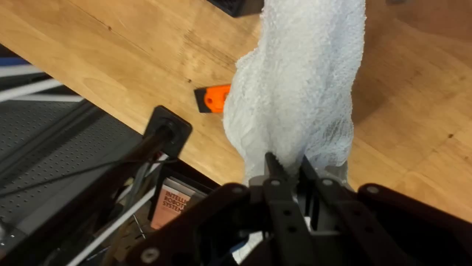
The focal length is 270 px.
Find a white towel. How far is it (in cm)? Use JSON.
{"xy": [289, 104], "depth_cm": 14.8}
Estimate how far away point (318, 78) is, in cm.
14.2
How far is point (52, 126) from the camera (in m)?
0.96
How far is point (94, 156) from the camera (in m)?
1.09
